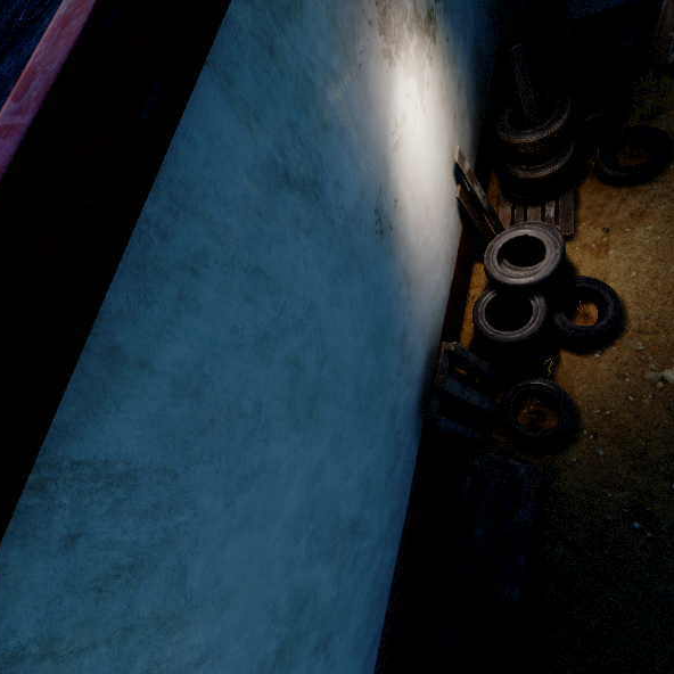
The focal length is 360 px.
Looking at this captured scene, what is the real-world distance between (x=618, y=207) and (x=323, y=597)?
492cm

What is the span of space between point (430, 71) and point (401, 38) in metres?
0.60

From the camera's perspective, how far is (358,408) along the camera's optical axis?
2.29m

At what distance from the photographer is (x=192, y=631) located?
1.30 meters

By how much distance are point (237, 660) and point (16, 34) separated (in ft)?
12.2

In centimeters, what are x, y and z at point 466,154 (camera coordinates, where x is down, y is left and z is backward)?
(-192, -136, -393)

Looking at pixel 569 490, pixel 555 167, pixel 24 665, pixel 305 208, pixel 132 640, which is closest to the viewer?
pixel 24 665

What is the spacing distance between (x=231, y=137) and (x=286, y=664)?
2472mm

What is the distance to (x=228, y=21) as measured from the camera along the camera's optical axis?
1.21 m

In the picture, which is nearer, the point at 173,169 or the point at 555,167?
the point at 173,169

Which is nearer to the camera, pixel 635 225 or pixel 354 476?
pixel 354 476

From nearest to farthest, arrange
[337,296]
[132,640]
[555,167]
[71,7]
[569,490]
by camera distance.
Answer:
[71,7] < [132,640] < [337,296] < [569,490] < [555,167]

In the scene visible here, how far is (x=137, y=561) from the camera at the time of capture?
42.8 inches

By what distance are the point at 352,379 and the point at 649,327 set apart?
3404 mm

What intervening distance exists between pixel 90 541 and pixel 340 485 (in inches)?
57.2

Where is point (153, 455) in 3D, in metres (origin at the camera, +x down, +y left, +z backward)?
(0.37, 0.57, -1.10)

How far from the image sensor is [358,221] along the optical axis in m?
2.07

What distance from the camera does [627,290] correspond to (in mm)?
3895

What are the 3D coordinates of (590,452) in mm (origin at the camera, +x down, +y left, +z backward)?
(1130, -2459, -3567)

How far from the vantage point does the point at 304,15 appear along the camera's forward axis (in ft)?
5.02

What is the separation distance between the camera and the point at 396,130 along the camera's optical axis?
2.40 meters

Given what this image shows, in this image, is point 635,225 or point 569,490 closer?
point 569,490

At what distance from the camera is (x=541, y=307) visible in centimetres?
352
